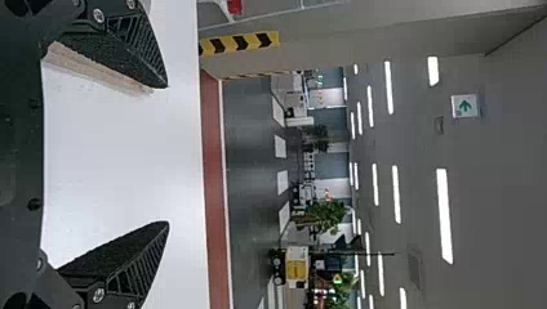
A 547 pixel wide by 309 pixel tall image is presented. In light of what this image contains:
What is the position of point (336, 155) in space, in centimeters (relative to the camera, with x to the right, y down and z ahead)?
(242.8, 7.4, 1167.2)

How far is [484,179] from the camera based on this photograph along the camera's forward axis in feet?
9.24

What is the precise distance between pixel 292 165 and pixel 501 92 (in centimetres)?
773.0

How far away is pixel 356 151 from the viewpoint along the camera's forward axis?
10.63 metres

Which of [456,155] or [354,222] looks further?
[354,222]

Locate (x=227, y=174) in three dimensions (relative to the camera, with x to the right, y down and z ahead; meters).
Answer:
(-0.588, 0.249, 3.301)

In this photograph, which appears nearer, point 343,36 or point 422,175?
point 343,36

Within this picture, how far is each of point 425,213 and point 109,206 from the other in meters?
5.05

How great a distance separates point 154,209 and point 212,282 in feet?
8.25

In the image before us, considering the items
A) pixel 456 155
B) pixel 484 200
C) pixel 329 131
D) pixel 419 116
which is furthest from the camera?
pixel 329 131

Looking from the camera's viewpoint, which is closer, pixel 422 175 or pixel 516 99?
pixel 516 99

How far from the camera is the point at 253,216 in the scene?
4.33m

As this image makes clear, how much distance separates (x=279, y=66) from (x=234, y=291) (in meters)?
2.57

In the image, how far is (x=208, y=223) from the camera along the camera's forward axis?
266.1cm

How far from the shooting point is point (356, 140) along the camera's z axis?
10655 mm

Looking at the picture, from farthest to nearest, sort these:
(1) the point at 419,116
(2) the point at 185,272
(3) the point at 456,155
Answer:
(1) the point at 419,116
(3) the point at 456,155
(2) the point at 185,272

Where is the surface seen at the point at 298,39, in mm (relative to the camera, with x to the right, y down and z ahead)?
(161, -878, 2146)

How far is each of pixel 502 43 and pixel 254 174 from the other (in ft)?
11.41

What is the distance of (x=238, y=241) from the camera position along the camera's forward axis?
3.53 metres

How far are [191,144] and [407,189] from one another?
18.442 ft

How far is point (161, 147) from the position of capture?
1.557 ft

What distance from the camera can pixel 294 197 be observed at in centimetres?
978.8

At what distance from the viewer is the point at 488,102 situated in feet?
8.77
